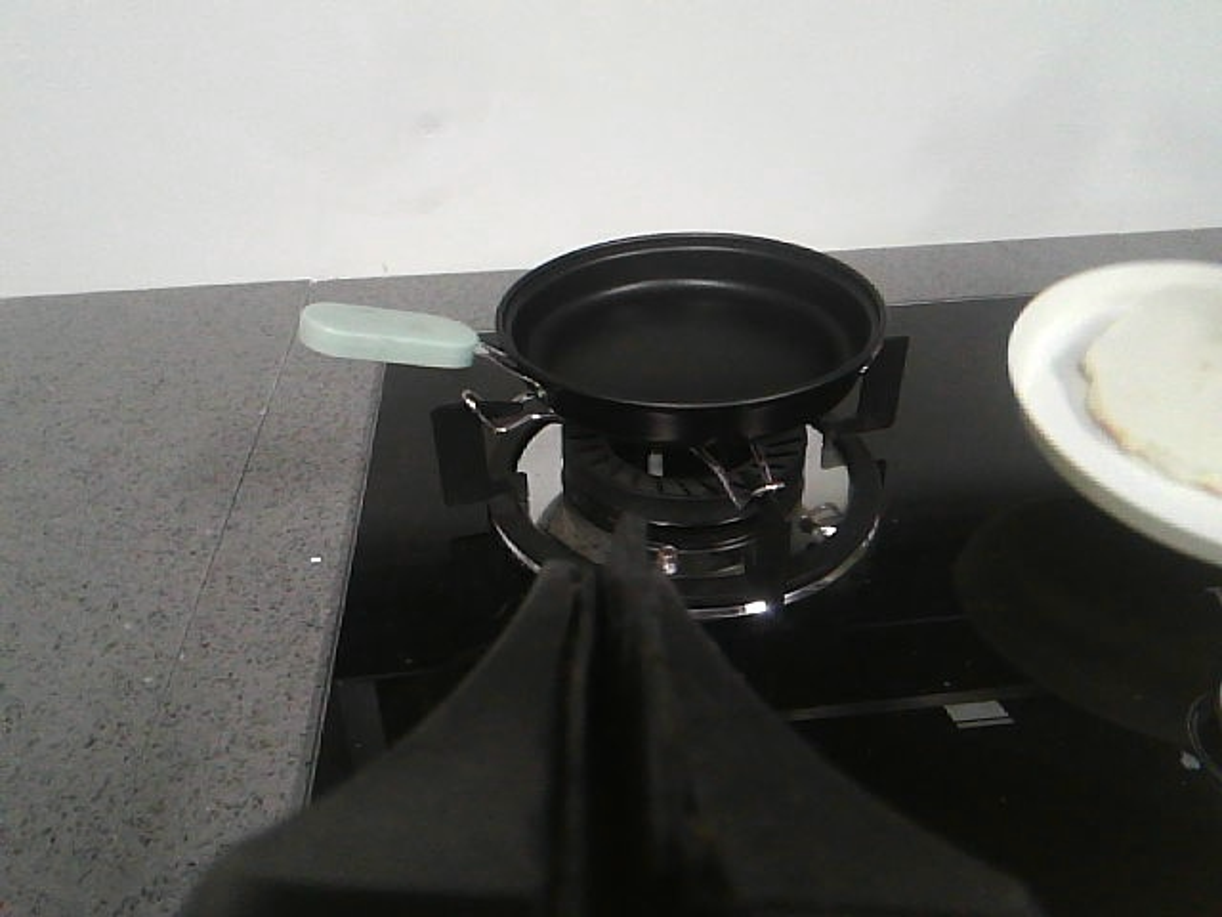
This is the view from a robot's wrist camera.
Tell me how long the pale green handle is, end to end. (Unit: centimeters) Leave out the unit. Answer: 6.3
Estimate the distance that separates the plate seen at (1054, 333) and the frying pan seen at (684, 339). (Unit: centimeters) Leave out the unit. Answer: 15.5
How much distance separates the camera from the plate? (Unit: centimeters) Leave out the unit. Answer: 38.4
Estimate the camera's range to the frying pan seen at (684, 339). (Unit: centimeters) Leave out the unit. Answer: 43.4
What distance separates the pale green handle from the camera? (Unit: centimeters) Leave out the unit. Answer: 33.0
